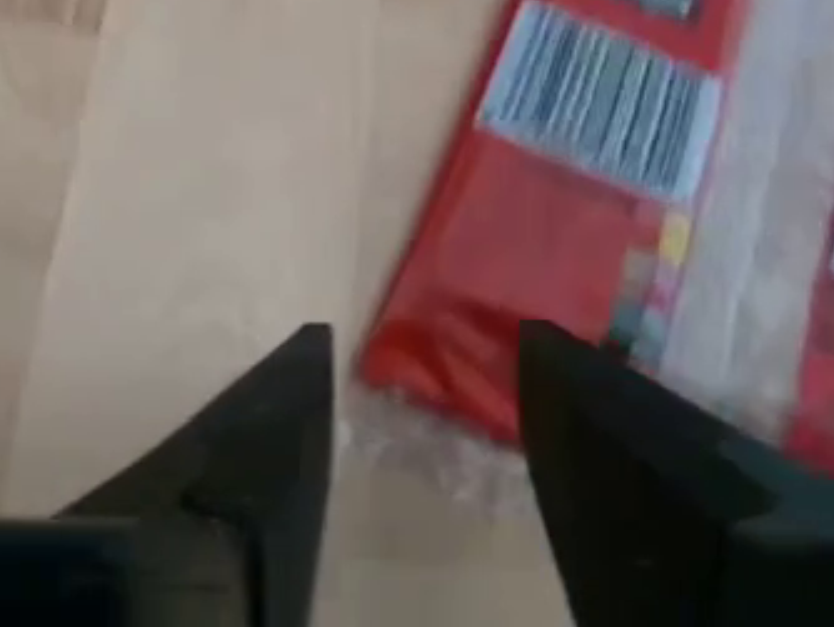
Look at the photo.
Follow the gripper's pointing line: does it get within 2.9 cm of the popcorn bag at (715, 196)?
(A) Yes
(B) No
(B) No
